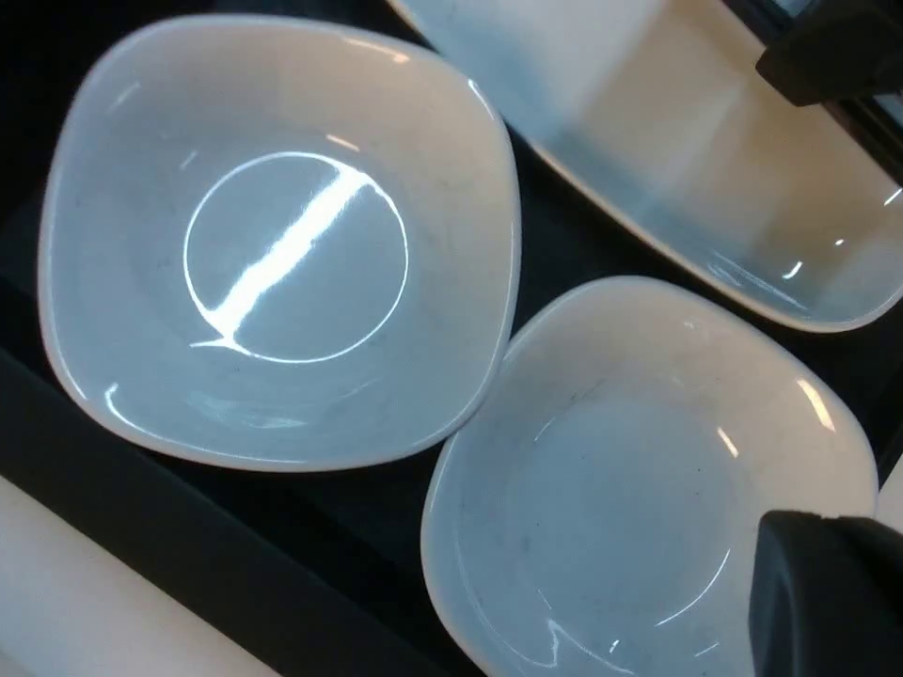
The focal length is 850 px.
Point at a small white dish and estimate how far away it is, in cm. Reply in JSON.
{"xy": [279, 243], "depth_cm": 25.3}
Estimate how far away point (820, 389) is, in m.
0.261
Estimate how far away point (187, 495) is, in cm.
22.3
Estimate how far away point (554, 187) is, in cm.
27.2
